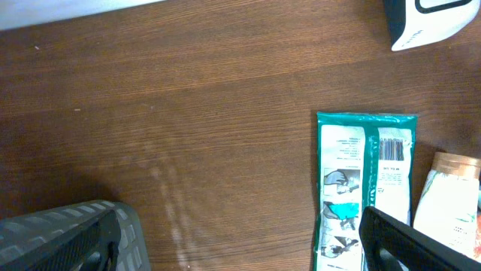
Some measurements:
[request] What's the horizontal direction, as seen in this image, that the barcode should be moved to line up with the gripper?
[reply] Left.
[request] In this gripper-camera shot, is the green packet positioned within 0.7 m of the fingertips, measured point to point?
[reply] Yep.
